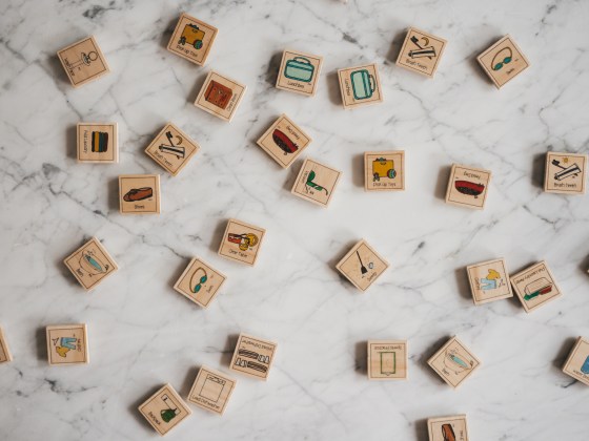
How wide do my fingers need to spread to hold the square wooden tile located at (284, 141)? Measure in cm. 2.7 cm.
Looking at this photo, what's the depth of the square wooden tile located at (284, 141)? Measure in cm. 57.1 cm.
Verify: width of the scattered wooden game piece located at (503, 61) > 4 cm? Nope.
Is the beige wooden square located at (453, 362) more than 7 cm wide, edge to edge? Nope.
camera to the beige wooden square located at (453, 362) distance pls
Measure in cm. 58.3 cm.
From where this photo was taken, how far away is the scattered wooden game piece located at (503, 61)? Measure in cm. 57.1 cm.
